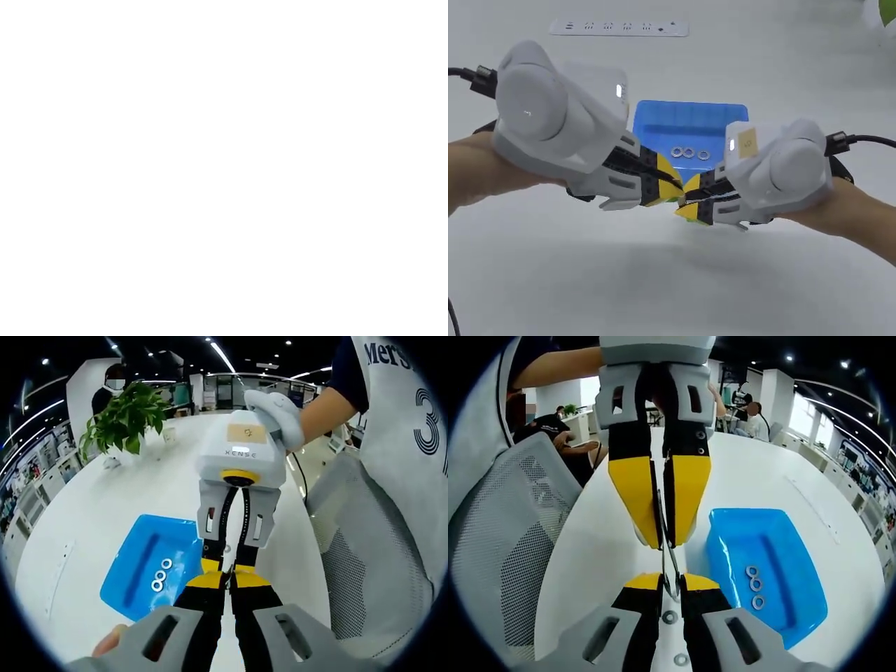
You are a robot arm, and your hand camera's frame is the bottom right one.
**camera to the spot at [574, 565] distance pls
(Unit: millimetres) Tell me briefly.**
Looking through the camera, the spot at [574, 565] is about 148 mm away.

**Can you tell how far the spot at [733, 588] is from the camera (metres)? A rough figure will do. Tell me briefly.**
The camera sees the spot at [733, 588] at a depth of 0.10 m.

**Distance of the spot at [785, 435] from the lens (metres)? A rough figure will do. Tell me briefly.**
The spot at [785, 435] has a depth from the camera of 2.43 m.

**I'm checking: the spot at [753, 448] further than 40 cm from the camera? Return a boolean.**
true

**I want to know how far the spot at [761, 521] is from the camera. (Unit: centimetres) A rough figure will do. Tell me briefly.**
Seen from the camera, the spot at [761, 521] lies at a depth of 18 cm.

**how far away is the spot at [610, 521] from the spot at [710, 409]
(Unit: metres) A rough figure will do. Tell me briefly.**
The real-world distance between the spot at [710, 409] and the spot at [610, 521] is approximately 0.20 m.

